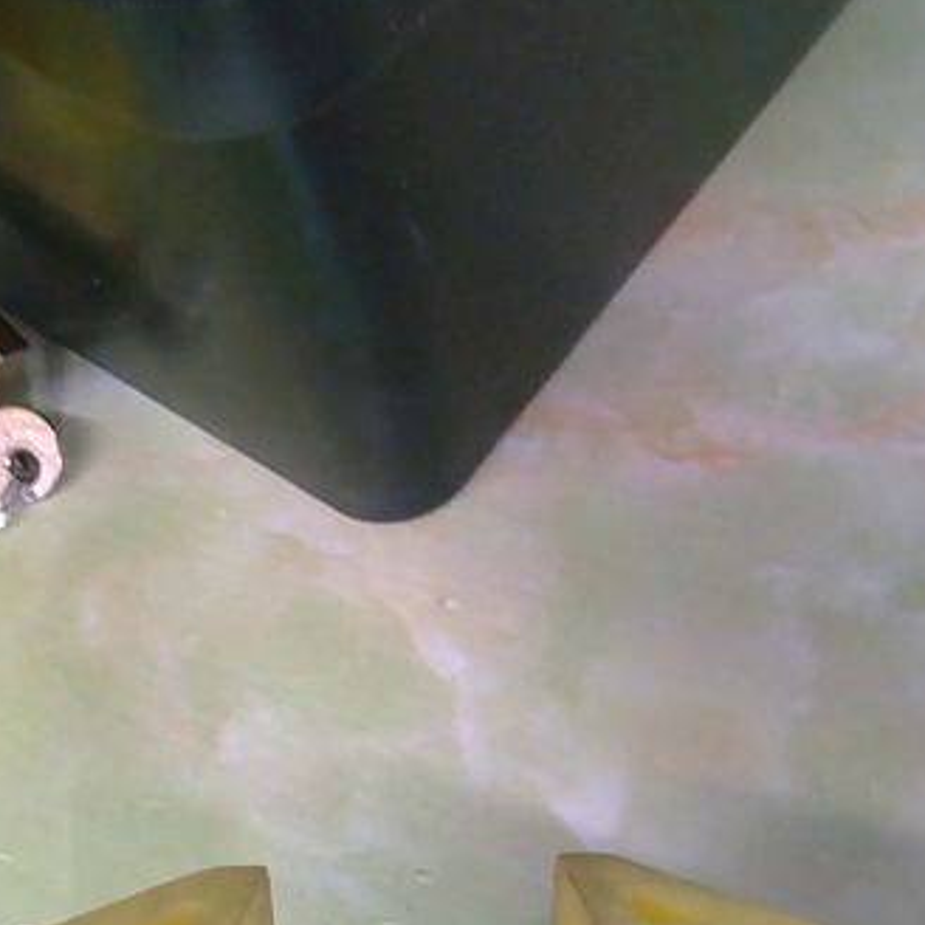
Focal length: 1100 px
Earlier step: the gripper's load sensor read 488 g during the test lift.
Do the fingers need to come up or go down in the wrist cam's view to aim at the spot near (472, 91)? up
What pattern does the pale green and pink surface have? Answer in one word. Marble
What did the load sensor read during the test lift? The load sensor read 488 g.
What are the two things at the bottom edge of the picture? They are the yellowish tips of the gripper's fingers.
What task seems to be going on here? A gripper seems to be moving over a marbled surface near a dark, flat object, perhaps to pick something up.
